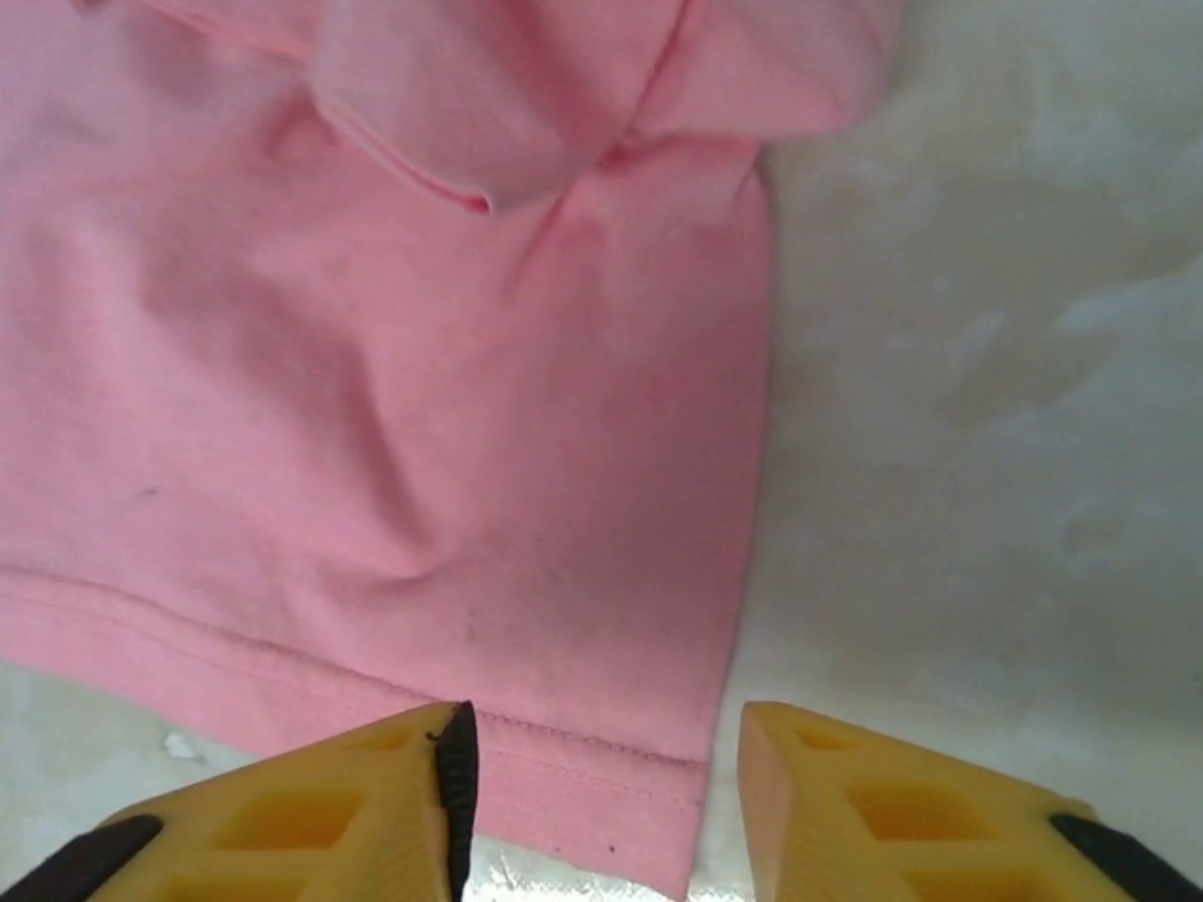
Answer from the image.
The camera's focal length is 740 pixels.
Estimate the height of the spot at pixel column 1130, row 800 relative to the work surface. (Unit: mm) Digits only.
0
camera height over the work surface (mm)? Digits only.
140
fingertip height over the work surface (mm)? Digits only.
47
